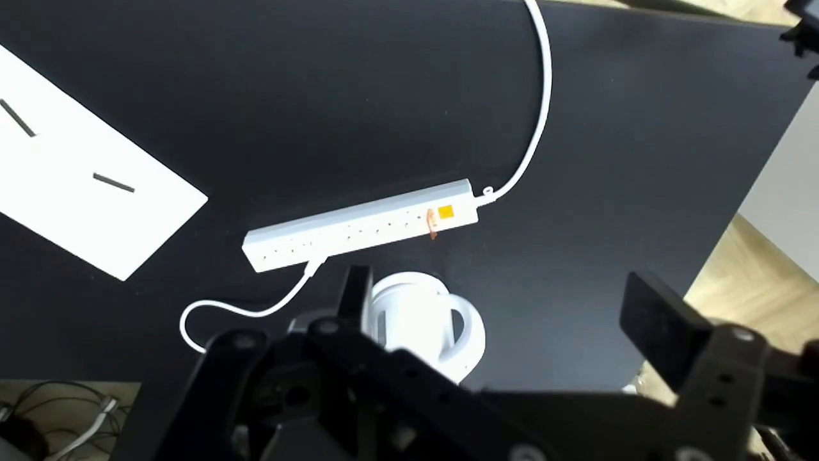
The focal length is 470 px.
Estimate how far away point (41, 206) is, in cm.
62.7
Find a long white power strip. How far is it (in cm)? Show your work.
Pixel: (436, 209)
Edges: (246, 255), (475, 200)
Size in the image = sqrt((475 - 246)^2 + (255 - 200)^2) = 236 px
Real size ≈ 32.5 cm
Distance from the camera = focal length * real size / size in the image = 470 * 32.5 / 236 = 64.7 cm
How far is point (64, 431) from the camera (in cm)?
205.2
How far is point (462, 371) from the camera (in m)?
0.60
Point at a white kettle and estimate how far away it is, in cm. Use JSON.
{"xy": [407, 315], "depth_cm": 66.3}
